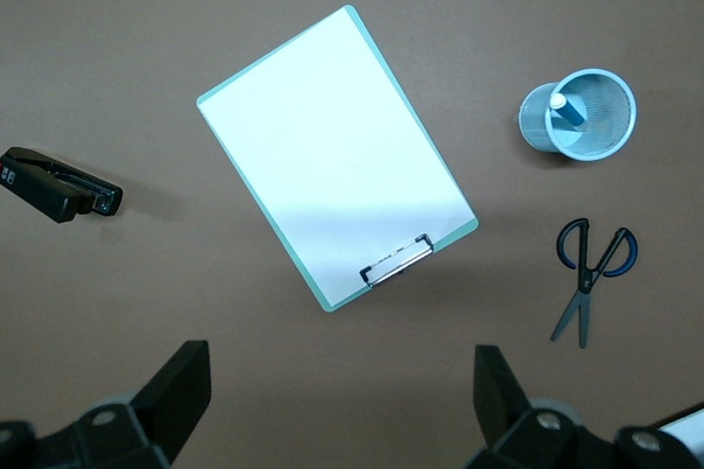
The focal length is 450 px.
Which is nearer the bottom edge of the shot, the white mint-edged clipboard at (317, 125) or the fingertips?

the fingertips

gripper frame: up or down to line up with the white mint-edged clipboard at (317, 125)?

up

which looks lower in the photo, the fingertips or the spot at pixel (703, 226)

the fingertips

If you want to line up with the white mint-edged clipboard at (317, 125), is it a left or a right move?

left

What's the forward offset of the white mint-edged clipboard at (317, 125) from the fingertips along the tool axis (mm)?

393

